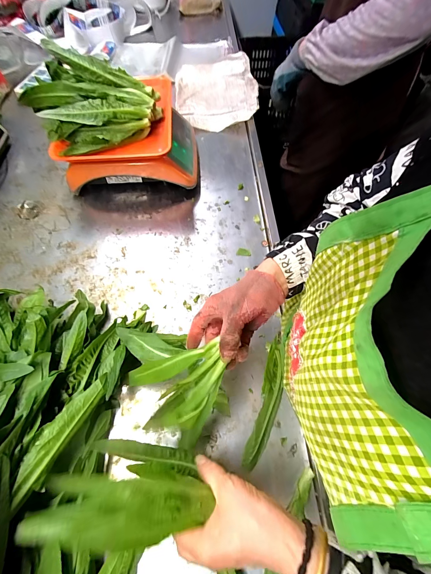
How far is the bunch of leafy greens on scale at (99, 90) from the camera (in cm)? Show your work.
Edge pixels: (29, 87), (147, 135)
True span ≈ 23.8 cm
Apparent span = √((147 − 29)² + (135 − 87)²) = 127 px
Focal length ≈ 260 px
Depth = focal length × true span ÷ apparent span = 260 × 23.8 ÷ 127 = 48.7 cm
